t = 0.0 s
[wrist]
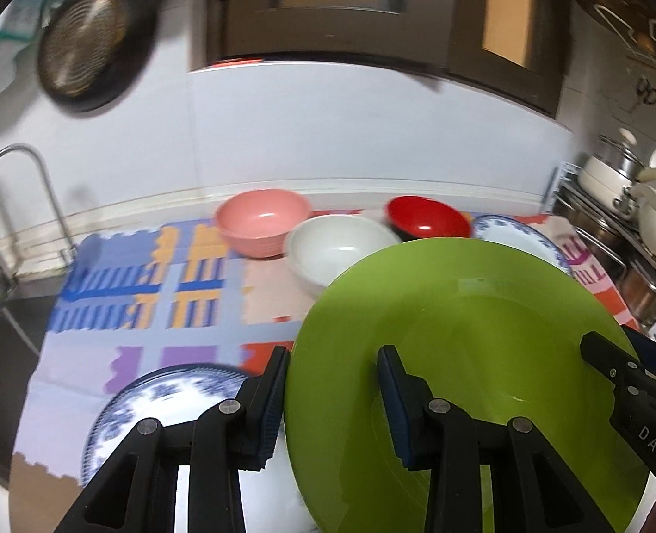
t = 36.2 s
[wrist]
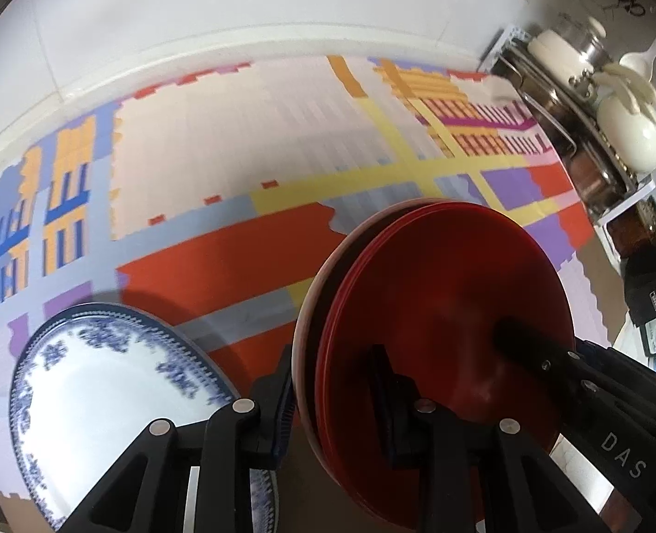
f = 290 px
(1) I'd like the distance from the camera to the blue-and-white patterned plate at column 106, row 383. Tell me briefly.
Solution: That's 0.14 m.
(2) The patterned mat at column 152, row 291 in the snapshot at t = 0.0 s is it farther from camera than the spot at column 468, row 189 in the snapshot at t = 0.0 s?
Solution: No.
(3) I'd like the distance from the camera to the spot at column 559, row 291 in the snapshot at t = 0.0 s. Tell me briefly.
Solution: About 0.14 m.
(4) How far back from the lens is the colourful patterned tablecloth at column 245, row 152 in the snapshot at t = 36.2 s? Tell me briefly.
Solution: Close to 0.24 m.
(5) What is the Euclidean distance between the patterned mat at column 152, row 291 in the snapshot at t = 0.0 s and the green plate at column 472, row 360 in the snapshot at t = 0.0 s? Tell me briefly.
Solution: About 0.34 m apart.
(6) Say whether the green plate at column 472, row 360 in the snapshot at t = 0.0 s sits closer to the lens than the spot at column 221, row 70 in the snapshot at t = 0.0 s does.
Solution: Yes.
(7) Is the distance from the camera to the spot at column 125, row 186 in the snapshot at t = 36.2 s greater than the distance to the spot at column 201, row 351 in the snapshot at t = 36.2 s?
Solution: Yes.
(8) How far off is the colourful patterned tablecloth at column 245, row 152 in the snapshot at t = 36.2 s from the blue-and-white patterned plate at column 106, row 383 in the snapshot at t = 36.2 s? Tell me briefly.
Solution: That's roughly 0.22 m.
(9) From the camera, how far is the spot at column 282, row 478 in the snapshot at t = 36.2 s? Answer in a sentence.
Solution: The camera is 0.14 m from the spot at column 282, row 478 in the snapshot at t = 36.2 s.
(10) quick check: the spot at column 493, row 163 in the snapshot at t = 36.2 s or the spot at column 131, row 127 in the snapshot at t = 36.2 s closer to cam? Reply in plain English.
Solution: The spot at column 131, row 127 in the snapshot at t = 36.2 s, by the look of it.
